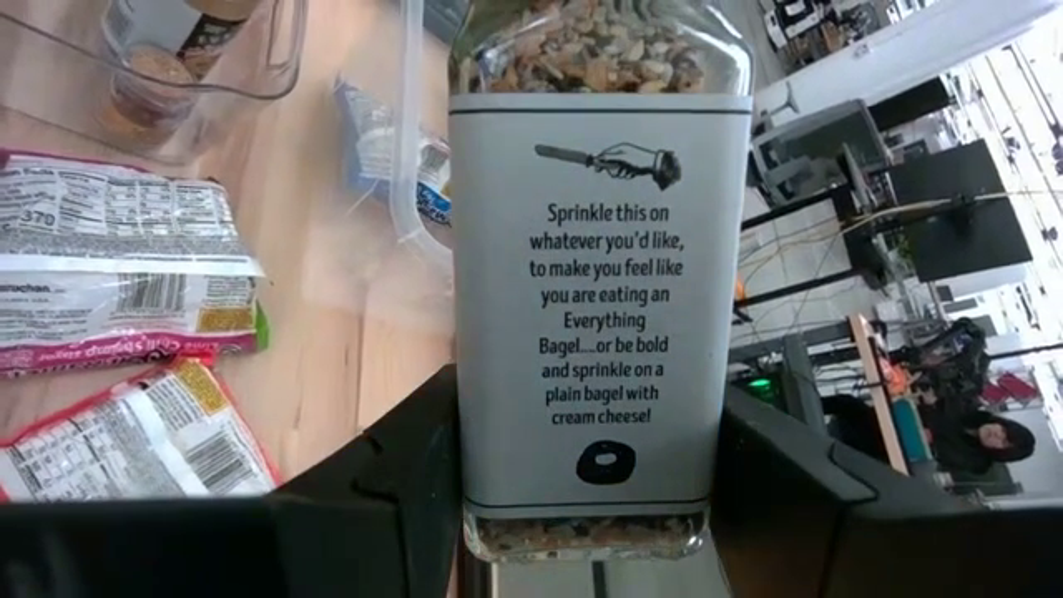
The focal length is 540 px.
distance from camera to the small spice jar at column 145, row 110	11.3 inches
the small spice jar at column 145, row 110 span	2.3 inches
the seasoning jar at column 603, row 85 depth (from camera)	2.8 inches
